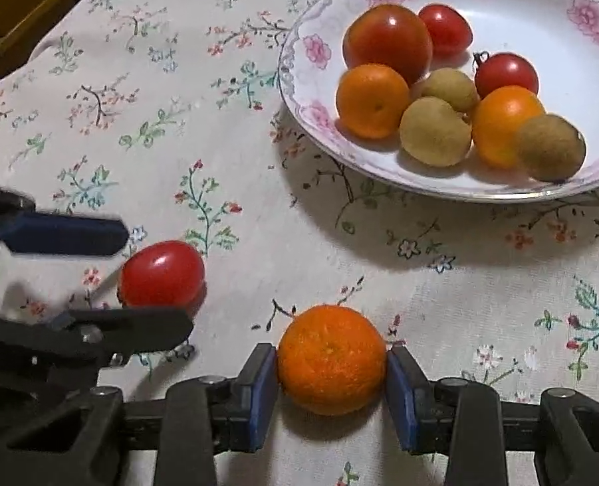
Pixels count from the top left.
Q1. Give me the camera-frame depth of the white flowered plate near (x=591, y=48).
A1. Close to 21.4 cm.

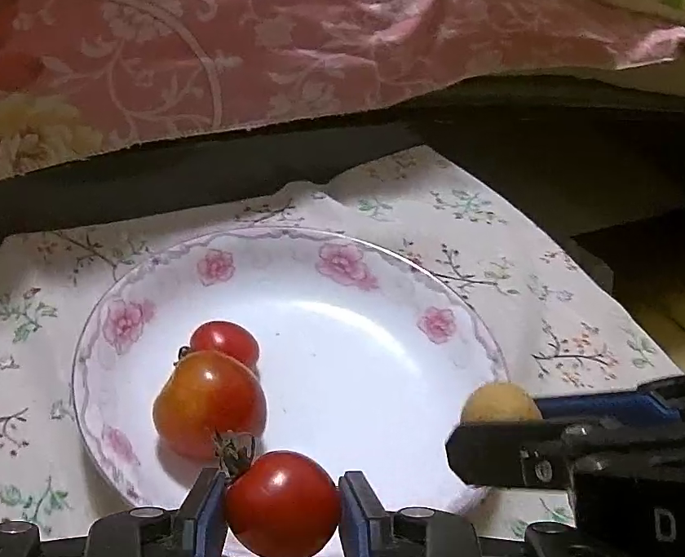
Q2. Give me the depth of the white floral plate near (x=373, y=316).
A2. Close to 30.8 cm.

